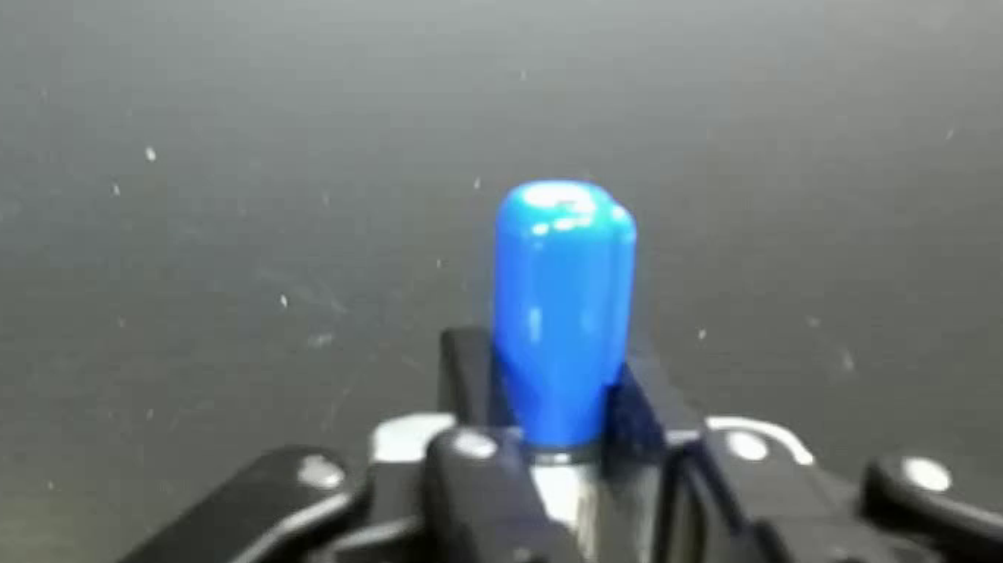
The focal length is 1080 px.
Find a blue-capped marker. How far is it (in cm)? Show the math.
Position in the image: (566, 226)
Endpoints: (552, 447), (569, 182)
Size in pixels = √((569 − 552)² + (447 − 182)²) = 266 px
Real size ≈ 3.8 cm
Distance = focal length × real size / size in pixels = 1080 × 3.8 / 266 = 15.4 cm
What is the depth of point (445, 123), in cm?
33.7
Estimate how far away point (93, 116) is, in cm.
32.6
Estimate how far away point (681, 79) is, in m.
0.343
